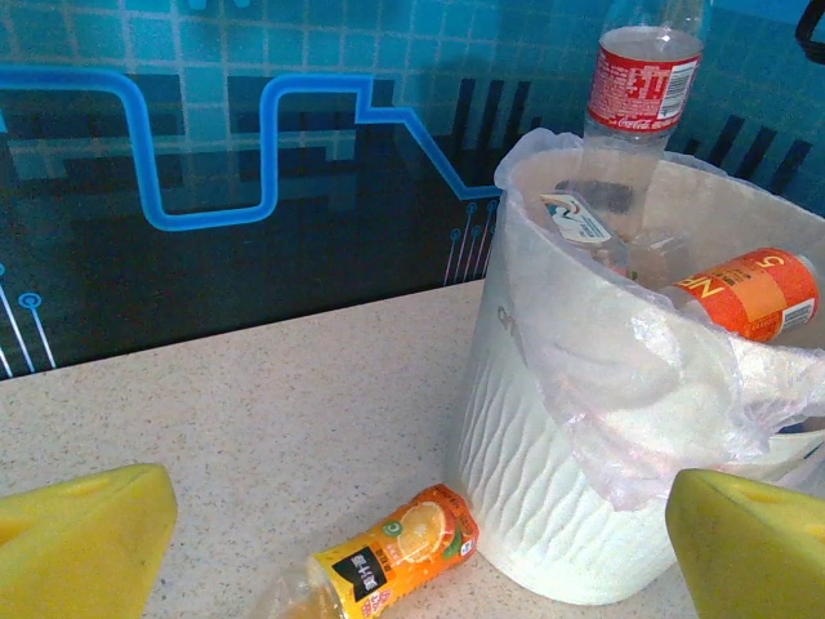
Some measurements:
Which side of the fingers is the bottle at (x=761, y=295) on, and how far over? Answer: right: 8.2 inches
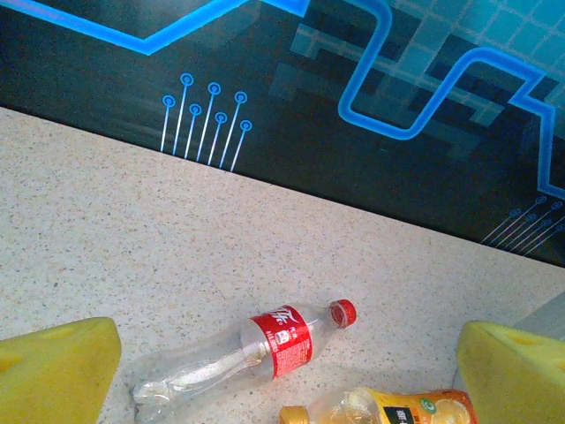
Which side of the fingers is the orange label at (x=442, y=406) on, and how far over? Answer: right: 5.9 inches
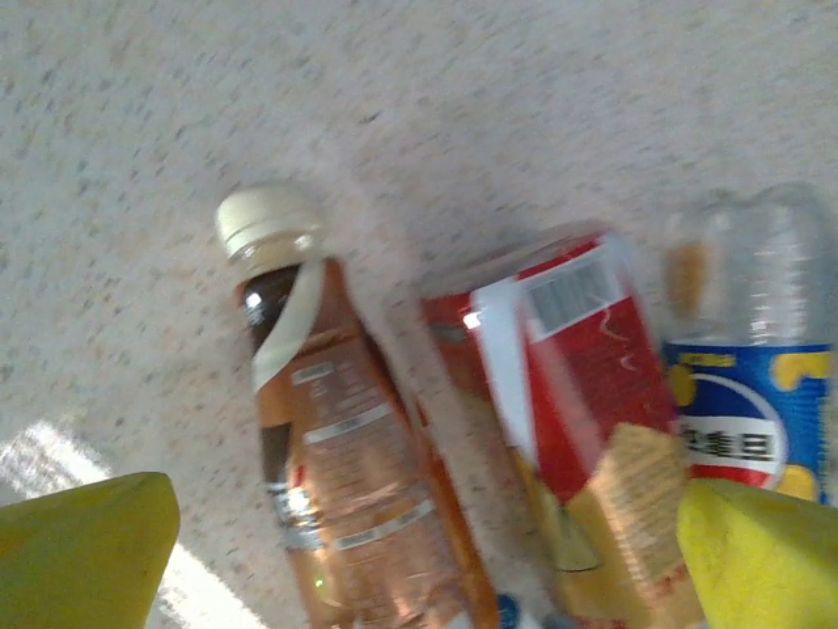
Which side of the fingers is the brown bottle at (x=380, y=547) on, and how far over? Answer: left: 0.5 inches
